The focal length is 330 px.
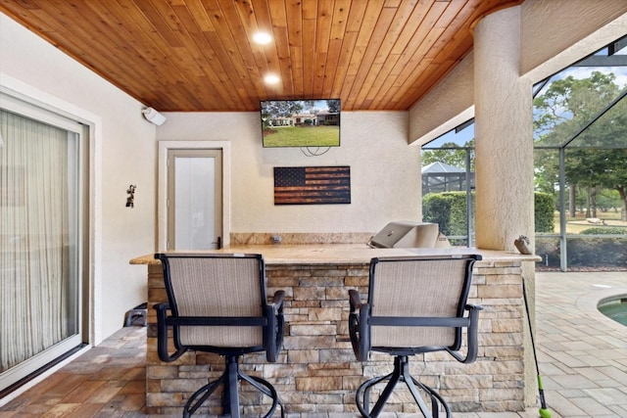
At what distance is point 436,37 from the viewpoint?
94.4 inches

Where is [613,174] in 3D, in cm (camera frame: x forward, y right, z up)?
(628, 577, 66)

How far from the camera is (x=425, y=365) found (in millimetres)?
2004

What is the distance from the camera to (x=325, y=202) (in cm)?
421

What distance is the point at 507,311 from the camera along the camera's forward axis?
2.00m

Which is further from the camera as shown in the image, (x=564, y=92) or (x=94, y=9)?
(x=564, y=92)

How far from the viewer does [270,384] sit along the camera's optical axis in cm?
195

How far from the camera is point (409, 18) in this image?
2.15 m

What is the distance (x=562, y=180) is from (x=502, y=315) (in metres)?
5.68

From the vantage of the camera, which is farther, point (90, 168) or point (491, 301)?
point (90, 168)

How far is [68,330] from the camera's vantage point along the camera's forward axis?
287 cm

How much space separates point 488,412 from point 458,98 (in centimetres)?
238

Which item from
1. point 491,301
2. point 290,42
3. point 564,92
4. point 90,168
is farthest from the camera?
point 564,92

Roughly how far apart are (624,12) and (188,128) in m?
4.09

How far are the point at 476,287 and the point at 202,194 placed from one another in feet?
11.1

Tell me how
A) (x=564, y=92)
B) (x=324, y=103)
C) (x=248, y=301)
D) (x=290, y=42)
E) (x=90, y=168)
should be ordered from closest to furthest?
(x=248, y=301), (x=290, y=42), (x=90, y=168), (x=324, y=103), (x=564, y=92)

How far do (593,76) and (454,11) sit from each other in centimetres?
458

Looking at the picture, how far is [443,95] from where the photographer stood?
3176mm

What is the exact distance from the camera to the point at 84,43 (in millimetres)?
2467

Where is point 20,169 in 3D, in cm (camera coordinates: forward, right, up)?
(236, -212, 28)

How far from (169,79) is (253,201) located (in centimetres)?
169

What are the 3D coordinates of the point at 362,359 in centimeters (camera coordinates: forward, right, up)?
(154, 23, -71)

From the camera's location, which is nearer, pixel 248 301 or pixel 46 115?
pixel 248 301
